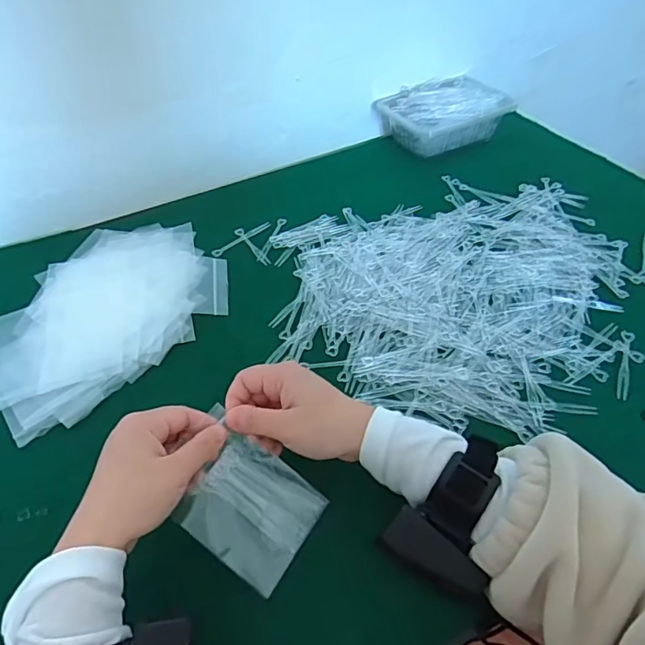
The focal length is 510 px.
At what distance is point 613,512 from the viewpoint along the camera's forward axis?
0.314 metres

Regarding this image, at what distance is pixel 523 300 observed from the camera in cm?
53.1

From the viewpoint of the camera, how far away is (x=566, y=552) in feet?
0.992

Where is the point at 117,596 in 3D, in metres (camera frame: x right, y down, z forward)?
(-0.123, 0.164, 0.305)

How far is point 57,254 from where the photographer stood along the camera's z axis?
2.123ft

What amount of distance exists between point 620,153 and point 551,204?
0.669 meters

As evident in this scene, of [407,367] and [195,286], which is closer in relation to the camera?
[407,367]

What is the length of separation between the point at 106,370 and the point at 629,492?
44.2cm

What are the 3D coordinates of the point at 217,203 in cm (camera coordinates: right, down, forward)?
(-14.4, -16.2, 69.8)

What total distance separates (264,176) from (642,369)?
21.13 inches

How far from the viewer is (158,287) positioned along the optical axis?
1.791ft

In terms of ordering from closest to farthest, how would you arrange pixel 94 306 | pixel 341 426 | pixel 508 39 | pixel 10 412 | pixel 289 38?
pixel 341 426 < pixel 10 412 < pixel 94 306 < pixel 289 38 < pixel 508 39

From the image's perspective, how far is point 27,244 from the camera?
2.160 ft

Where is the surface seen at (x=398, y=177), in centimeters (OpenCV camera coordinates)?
(10.6, -20.2, 70.9)

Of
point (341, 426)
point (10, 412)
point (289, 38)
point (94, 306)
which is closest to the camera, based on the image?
point (341, 426)

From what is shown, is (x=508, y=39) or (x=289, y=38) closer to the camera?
(x=289, y=38)

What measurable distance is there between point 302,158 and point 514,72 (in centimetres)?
40.9

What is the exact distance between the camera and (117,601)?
12.01 inches

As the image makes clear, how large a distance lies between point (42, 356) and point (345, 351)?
11.86 inches

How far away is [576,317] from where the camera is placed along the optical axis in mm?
516

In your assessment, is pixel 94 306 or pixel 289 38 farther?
pixel 289 38

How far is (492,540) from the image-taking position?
1.068 feet

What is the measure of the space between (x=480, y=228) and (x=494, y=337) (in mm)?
181
